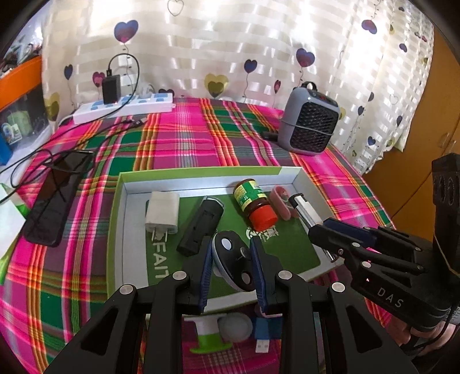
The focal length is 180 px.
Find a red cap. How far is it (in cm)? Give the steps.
Pixel: (264, 217)
Opposite edges: (252, 224), (274, 211)
Size in the image = √((274 - 252)² + (224 - 211)²) = 26 px
Physical size ≈ 2.6 cm
Distance from the camera = focal length · physical size / size in the image = 180 · 2.6 / 26 = 18.0 cm
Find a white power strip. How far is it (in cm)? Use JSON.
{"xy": [158, 103], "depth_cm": 32.9}
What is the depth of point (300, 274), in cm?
16.8
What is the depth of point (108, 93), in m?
0.279
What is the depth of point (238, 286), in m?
0.094
